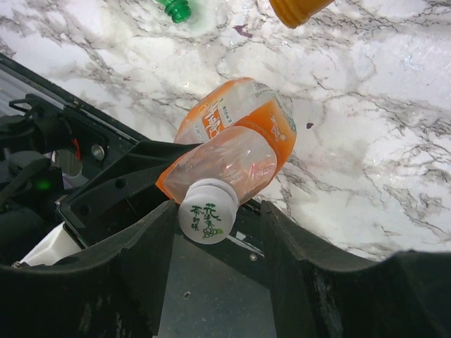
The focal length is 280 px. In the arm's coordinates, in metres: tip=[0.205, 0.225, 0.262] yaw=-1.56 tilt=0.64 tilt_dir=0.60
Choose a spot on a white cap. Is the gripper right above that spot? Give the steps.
White cap: at (208, 207)
Spot straight below the gripper: (216, 207)
Error right in the image ≈ 0.000 m
Error up in the image ≈ 0.004 m
Image right, in the arm's axes = (cos(yaw), sin(yaw)) = (cos(-1.56), sin(-1.56)) = (0.011, -1.000)
Image up, in the arm's axes = (-sin(yaw), cos(yaw)) = (1.000, 0.011)
Move = error right × image right + error up × image up = 0.000 × (0.011, -1.000) + 0.004 × (1.000, 0.011) = (0.004, 0.000) m
Target = tip + move = (0.205, 0.225) + (0.004, 0.000) = (0.209, 0.225) m
Distance to move = √(0.004² + 0.000²) = 0.004 m
Lined up (within 0.02 m)? 0.004 < 0.02, so yes
